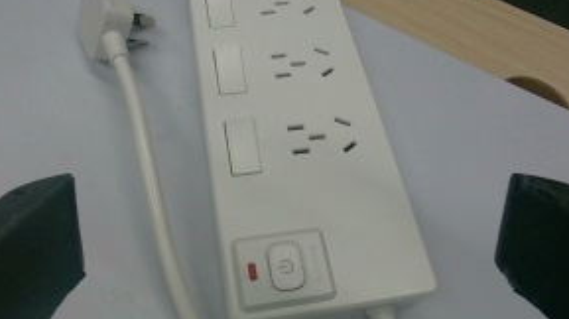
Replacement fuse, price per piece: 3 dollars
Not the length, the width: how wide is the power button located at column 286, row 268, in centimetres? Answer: Approximately 1.2cm.
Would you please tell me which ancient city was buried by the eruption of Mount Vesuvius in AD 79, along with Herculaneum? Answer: Pompeii
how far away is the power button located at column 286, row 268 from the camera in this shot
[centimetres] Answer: Somewhere near 16.8cm.
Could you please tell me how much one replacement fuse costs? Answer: 3 dollars
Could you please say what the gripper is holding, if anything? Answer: Nothing; its jaws are empty
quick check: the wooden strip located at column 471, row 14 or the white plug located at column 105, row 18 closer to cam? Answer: The white plug is in front.
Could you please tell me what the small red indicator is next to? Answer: The small red indicator is next to the power button.
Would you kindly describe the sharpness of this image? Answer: Slightly soft and grainy
